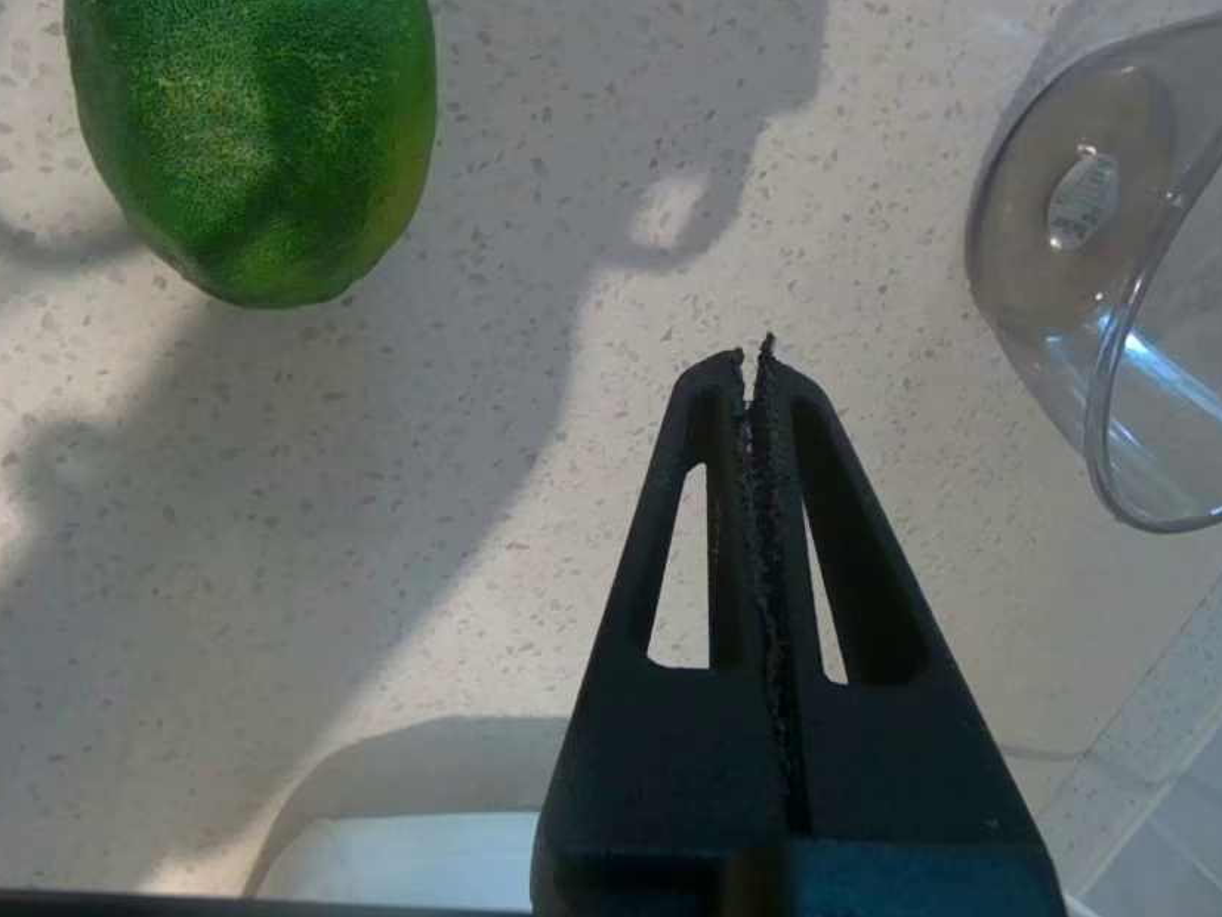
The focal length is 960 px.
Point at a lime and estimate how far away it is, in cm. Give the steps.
Position in the image: (252, 95)
Endpoints: (76, 105), (435, 105)
Size in the image = 435 − 76 = 359 px
Physical size ≈ 5.8 cm
Distance from the camera = focal length × physical size ÷ size in the image = 960 × 5.8 ÷ 359 = 15.5 cm
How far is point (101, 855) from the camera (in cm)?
27.4
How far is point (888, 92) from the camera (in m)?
0.275
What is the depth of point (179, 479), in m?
0.230
